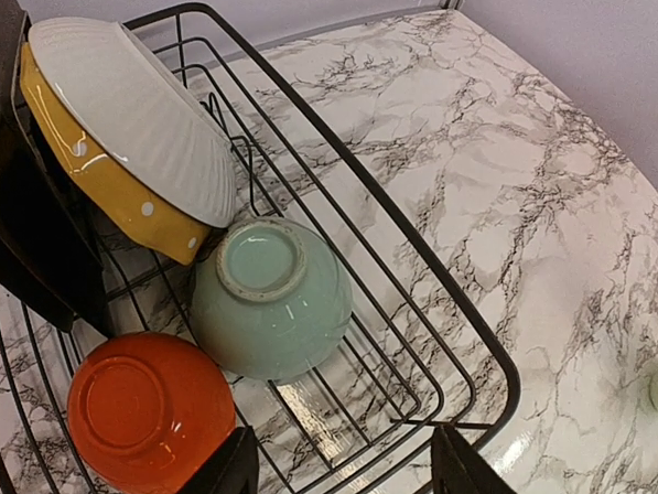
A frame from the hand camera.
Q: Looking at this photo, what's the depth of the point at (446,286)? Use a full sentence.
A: Measured from the camera, the point at (446,286) is 18.8cm away.
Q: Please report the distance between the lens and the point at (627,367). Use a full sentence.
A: The camera's distance to the point at (627,367) comes out to 29.4cm.
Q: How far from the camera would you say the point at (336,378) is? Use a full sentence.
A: From where the picture was taken, the point at (336,378) is about 26.4cm away.
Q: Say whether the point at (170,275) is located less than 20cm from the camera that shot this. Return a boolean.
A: false
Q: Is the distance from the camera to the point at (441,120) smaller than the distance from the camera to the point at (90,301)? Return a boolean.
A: false
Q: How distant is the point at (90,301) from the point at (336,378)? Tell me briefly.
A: Straight-line distance, the point at (336,378) to the point at (90,301): 17.9cm.
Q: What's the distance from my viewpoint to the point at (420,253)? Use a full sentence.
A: Along the camera's viewing axis, the point at (420,253) is 19.6cm out.
